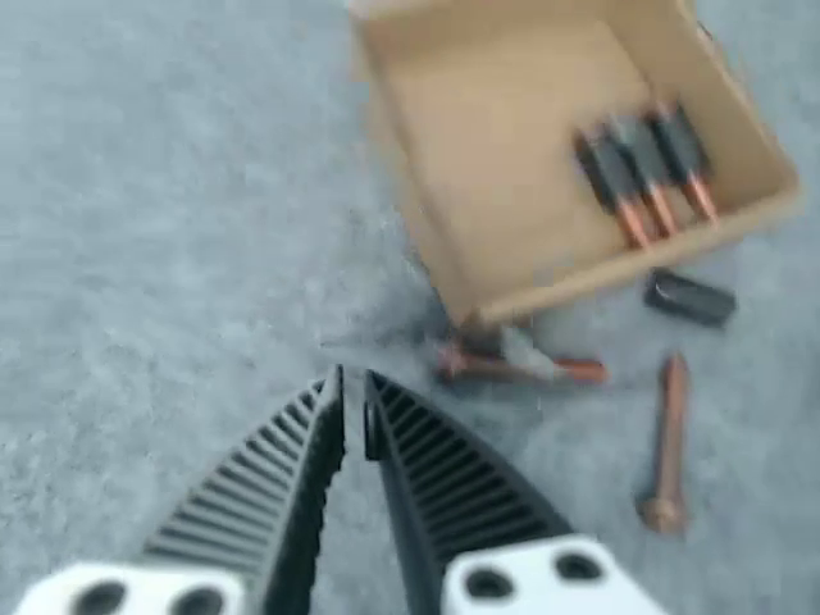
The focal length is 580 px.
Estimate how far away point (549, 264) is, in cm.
25.6
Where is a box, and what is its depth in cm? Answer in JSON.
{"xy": [513, 154], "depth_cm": 27.5}
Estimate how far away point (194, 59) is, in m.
0.293
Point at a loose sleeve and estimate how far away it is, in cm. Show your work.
Pixel: (691, 299)
Opposite edges: (645, 284), (731, 315)
Span in the image = √((731 − 645)² + (315 − 284)²) = 91 px
Physical span ≈ 3.8 cm
Depth = focal length × physical span ÷ span in the image = 580 × 3.8 ÷ 91 = 24.2 cm
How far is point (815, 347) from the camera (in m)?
0.246
